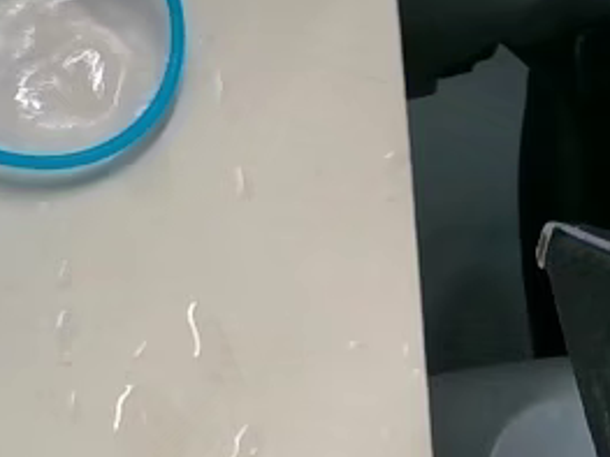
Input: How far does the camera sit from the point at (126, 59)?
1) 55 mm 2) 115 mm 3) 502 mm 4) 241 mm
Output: 4) 241 mm
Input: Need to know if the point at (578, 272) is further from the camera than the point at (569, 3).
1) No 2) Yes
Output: 1) No
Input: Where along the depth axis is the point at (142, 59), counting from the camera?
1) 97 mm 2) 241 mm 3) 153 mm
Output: 2) 241 mm
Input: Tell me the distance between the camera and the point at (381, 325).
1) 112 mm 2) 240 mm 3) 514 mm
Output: 2) 240 mm
